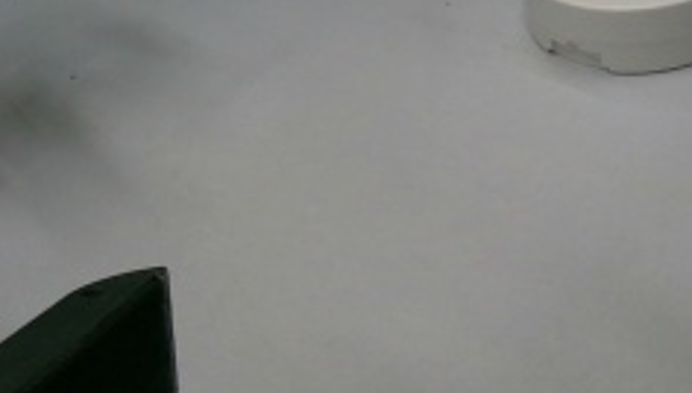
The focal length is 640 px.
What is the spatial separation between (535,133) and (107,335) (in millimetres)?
197

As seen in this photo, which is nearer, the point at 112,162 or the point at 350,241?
the point at 350,241

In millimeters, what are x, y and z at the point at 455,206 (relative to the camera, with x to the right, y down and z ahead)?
(40, 4, 231)

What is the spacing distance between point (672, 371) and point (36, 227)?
279mm

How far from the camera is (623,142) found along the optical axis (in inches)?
8.78

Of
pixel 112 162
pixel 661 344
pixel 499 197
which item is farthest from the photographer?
pixel 112 162

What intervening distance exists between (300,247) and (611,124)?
125mm

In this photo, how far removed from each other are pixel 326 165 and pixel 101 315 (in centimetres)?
19.5

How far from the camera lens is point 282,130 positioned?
29.8 centimetres

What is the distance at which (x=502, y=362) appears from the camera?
184 mm

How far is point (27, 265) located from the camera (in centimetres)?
29.6

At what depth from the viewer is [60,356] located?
0.070 metres

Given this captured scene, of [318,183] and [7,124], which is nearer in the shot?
[318,183]

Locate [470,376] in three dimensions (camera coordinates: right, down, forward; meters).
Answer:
(0.037, 0.054, 0.185)

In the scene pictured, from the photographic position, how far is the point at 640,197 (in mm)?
205

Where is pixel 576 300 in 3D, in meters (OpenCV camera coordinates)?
(0.071, 0.032, 0.189)

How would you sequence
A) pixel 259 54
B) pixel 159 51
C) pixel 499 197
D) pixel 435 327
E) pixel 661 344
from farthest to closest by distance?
pixel 159 51
pixel 259 54
pixel 499 197
pixel 435 327
pixel 661 344

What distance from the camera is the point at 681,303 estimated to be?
176 millimetres

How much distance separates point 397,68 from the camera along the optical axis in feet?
0.980

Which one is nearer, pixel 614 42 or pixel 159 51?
pixel 614 42

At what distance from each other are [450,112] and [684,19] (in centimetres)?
9.4

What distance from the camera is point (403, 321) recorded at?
207 mm

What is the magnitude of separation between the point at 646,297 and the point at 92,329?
0.523 ft
